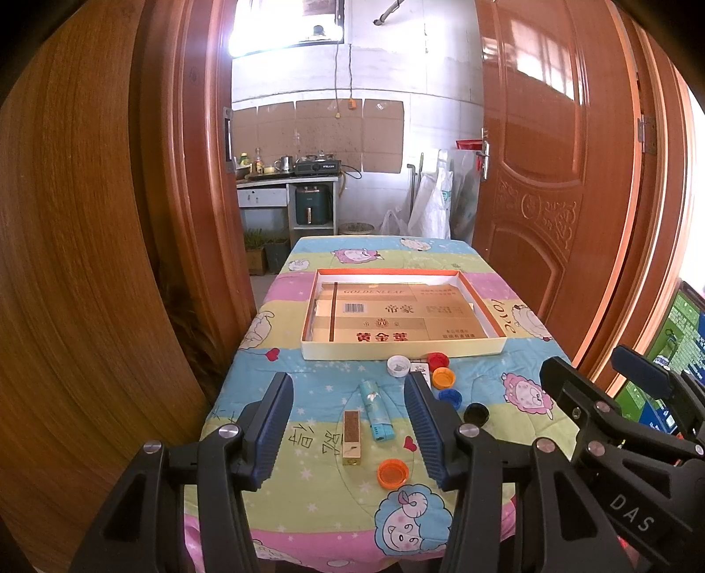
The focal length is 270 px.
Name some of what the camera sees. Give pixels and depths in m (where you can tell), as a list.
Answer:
- shallow open box (401, 351): 0.357 m
- wood panel (66, 265)
- cartoon sheep cloth (410, 525): 0.180 m
- wooden door (551, 176): 0.592 m

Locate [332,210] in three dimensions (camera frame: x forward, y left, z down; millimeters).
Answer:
(1883, 134, -714)

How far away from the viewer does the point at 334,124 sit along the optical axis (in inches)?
72.49

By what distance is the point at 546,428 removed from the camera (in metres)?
0.247

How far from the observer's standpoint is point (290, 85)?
164.2cm

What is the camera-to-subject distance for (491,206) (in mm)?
1011

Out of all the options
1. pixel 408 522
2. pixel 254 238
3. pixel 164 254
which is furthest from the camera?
pixel 254 238

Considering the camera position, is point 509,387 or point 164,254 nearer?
point 164,254

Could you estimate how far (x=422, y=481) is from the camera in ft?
0.716

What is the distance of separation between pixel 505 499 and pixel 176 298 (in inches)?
17.19

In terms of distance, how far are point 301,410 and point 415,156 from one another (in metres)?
2.262

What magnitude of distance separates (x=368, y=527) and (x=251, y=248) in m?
2.072

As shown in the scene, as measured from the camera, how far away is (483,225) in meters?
1.101

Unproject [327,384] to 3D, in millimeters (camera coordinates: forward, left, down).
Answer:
(328, 28, 95)

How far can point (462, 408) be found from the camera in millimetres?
290

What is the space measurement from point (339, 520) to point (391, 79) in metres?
2.532

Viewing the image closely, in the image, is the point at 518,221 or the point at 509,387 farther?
the point at 518,221

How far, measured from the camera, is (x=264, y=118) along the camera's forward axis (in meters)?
1.792
